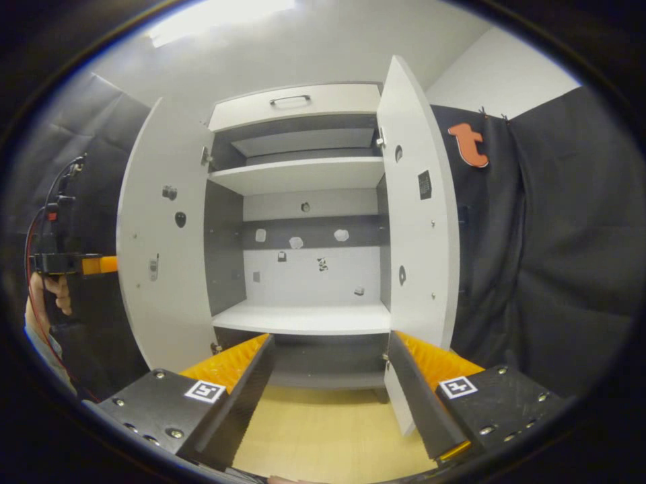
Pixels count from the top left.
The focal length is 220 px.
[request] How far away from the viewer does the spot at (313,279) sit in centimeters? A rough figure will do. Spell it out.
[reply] Sixty-five centimetres.
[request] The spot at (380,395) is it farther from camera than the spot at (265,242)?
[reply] No.
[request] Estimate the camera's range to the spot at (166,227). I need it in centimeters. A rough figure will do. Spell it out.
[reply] Thirty-three centimetres.
